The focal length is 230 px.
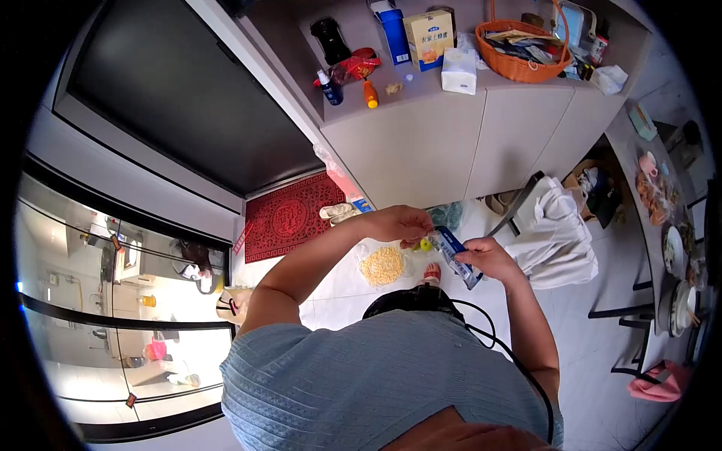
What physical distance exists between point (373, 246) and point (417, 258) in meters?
0.31

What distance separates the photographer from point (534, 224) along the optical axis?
2.005ft

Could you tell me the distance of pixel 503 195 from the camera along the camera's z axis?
51.28 inches

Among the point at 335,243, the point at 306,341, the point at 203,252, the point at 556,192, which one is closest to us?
the point at 306,341

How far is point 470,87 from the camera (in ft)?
1.56

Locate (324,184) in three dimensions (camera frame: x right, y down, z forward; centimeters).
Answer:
(-33.8, -35.8, 169.0)

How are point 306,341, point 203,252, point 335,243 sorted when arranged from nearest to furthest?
point 306,341
point 335,243
point 203,252

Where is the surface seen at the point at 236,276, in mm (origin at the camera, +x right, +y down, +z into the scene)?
(-1165, 385, 1761)

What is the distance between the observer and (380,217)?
0.37 meters

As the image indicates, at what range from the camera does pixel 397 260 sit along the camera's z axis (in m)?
1.44

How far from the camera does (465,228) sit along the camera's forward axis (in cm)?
139.2

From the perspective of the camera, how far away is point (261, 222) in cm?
178.4

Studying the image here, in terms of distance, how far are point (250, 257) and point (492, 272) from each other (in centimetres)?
186.0

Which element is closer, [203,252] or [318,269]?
[318,269]

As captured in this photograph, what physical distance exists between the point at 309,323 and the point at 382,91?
56.35 inches

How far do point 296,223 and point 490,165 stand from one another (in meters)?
1.36

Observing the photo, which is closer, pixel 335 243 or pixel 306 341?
pixel 306 341

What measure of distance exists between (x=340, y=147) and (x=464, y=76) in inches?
16.44

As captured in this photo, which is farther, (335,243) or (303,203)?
(303,203)

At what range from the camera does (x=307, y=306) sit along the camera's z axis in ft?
4.92

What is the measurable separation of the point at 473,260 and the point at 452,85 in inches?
17.65

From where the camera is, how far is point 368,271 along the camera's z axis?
1467 mm

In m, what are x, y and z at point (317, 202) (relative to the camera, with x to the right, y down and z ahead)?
(-0.397, -0.223, 1.706)
